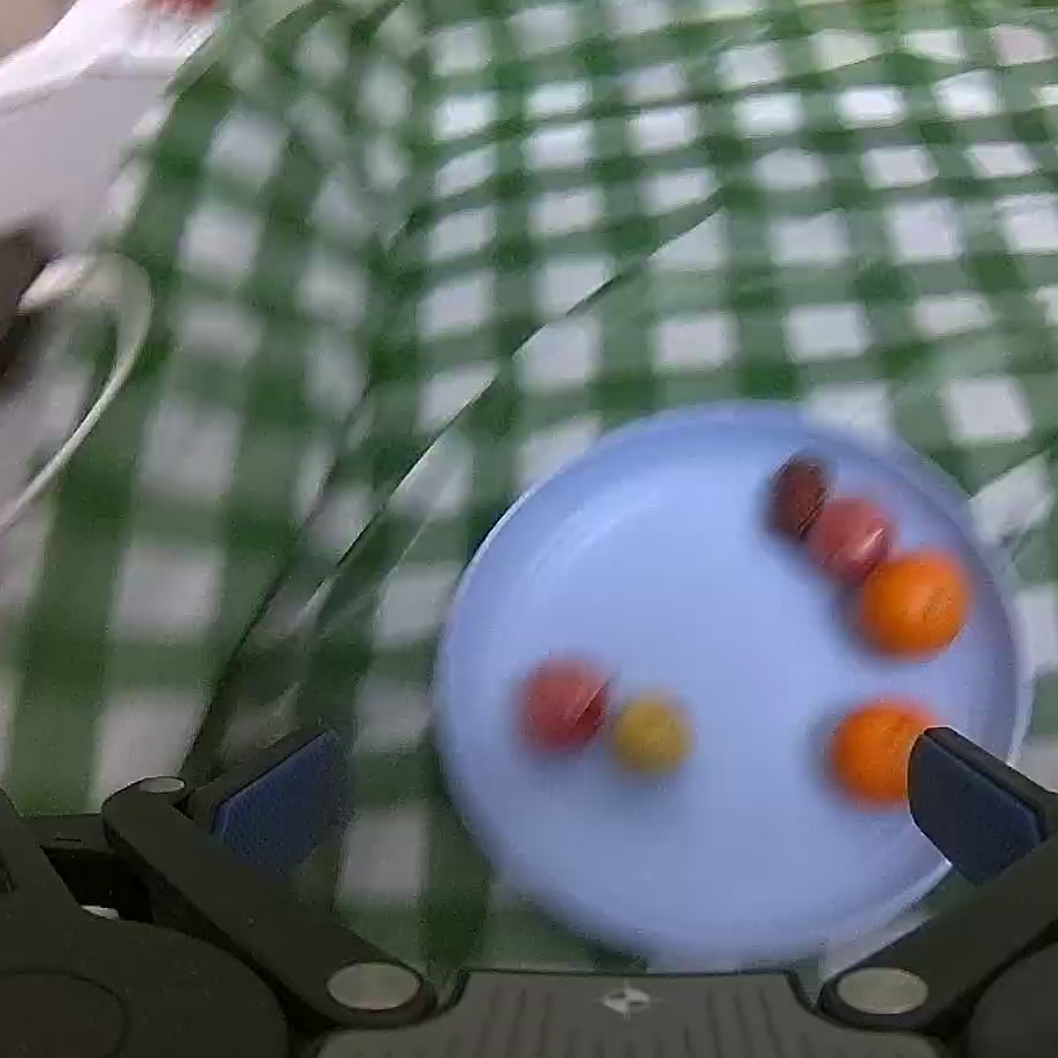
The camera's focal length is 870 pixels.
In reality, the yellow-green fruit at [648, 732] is 2.5 centimetres wide.
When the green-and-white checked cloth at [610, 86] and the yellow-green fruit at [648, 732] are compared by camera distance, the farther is the green-and-white checked cloth.
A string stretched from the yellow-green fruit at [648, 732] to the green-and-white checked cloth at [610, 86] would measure 40.7 centimetres.
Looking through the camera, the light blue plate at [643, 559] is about 32.4 centimetres away.
